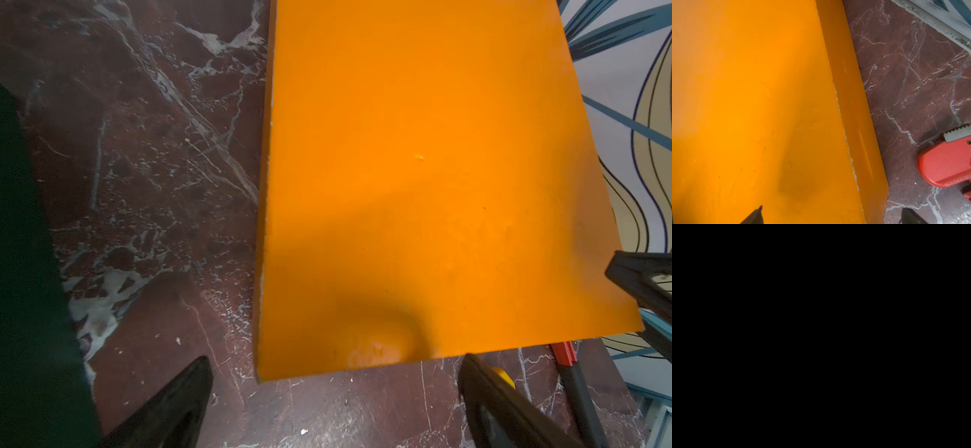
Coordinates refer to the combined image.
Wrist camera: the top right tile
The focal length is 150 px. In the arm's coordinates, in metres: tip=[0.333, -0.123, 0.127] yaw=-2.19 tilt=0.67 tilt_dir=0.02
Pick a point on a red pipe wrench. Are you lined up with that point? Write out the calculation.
Red pipe wrench: at (968, 166)
Where the gripper would land if it went straight down: (832, 216)
Error right in the picture ≈ 0.096 m
Error up in the picture ≈ 0.024 m
Picture right, in the arm's axes = (cos(yaw), sin(yaw)) = (cos(-2.19), sin(-2.19)) = (-0.580, -0.814)
Picture up, in the arm's axes = (-sin(yaw), cos(yaw)) = (0.814, -0.580)
Move = error right × picture right + error up × picture up = 0.096 × (-0.580, -0.814) + 0.024 × (0.814, -0.580) = (-0.036, -0.092) m
New position = tip + move = (0.333, -0.123) + (-0.036, -0.092) = (0.297, -0.215) m
Length of the move = √((-0.036)² + (-0.092)²) = 0.099 m
Lined up (within 0.02 m)? 0.099 ≥ 0.02, so no
